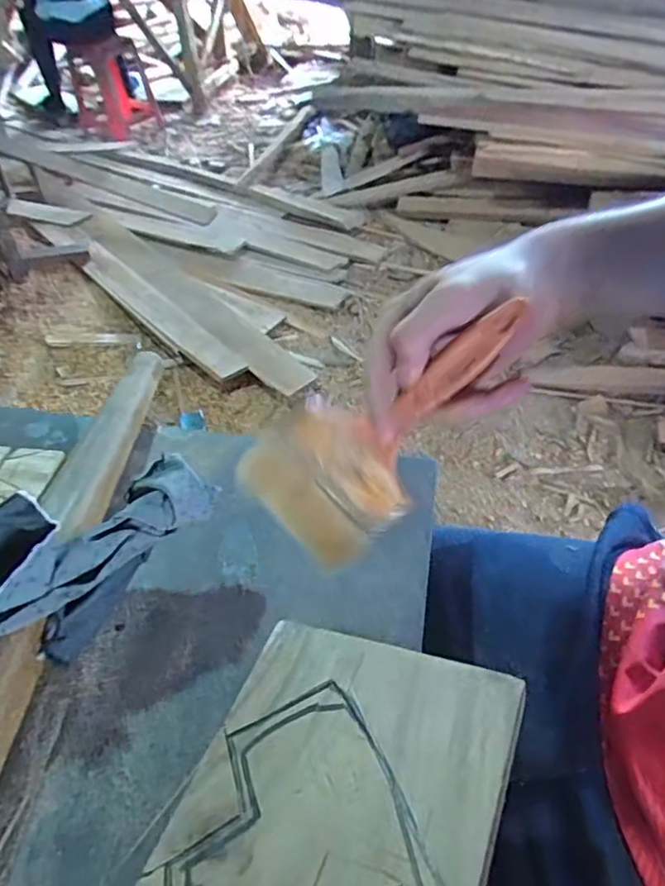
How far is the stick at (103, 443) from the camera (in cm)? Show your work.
Opposite edges: (163, 368), (58, 527)
Physical span: about 15.2 cm
Span in pixels = sqrt((163 - 58)^2 + (527 - 368)^2) = 191 px
Focal length: about 600 px
Depth = focal length * physical span / span in pixels = 600 * 15.2 / 191 = 47.7 cm
